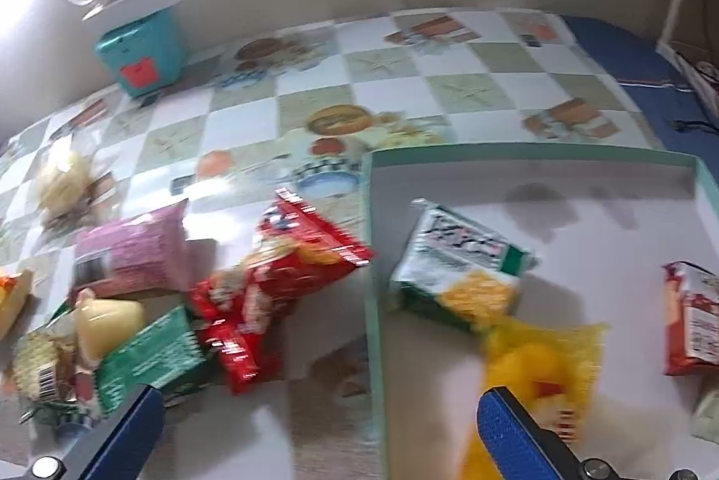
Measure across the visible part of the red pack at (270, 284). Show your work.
Actual size ≈ 8.8 cm
Endpoints: (216, 348), (327, 220)
Size in pixels = √((327 - 216)² + (348 - 220)²) = 169 px
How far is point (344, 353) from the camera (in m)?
0.197
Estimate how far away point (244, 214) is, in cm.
25.3
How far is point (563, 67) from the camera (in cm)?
28.4
